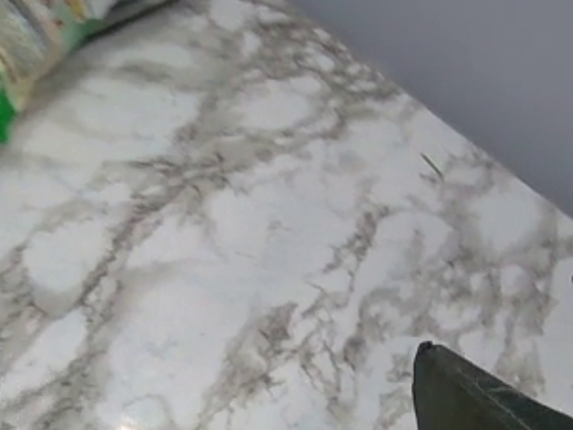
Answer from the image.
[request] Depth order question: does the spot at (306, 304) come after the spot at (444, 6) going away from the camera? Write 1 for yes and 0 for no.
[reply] 0
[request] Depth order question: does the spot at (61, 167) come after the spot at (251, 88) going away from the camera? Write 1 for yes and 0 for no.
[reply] 0
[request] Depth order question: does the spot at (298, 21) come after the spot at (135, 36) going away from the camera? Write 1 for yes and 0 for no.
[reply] 1
